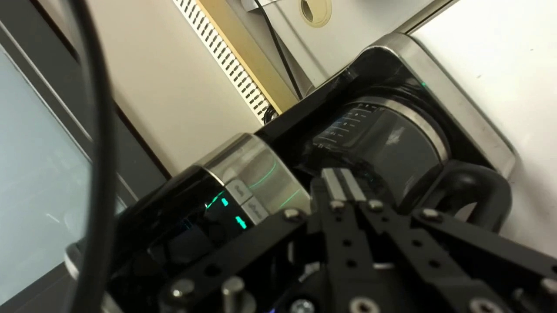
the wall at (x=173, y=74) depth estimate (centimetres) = 54.5
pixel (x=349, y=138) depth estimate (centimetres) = 25.5
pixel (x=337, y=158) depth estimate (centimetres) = 24.9
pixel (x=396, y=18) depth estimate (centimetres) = 49.4
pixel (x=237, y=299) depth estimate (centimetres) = 8.6
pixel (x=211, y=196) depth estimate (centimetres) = 18.1
